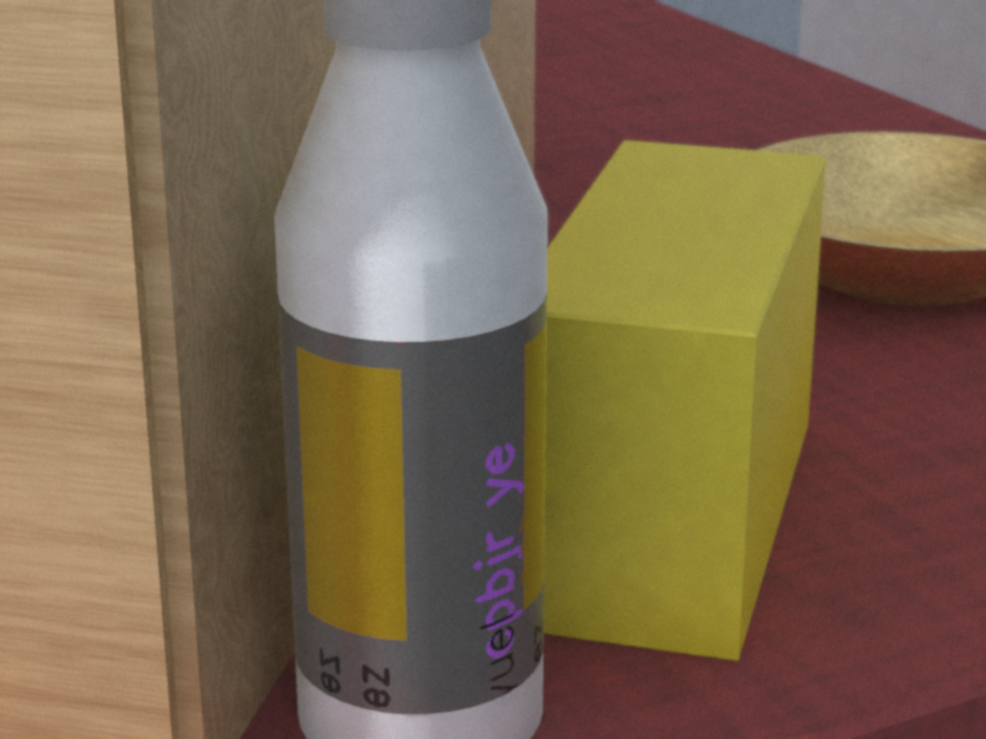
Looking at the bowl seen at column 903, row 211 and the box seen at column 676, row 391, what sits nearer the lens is the box.
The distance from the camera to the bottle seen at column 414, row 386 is 0.360 m.
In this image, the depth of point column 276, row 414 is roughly 0.410 m.
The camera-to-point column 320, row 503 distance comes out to 0.377 m.
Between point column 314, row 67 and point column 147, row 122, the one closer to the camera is point column 147, row 122.
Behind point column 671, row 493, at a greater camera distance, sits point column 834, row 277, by 0.187 m.
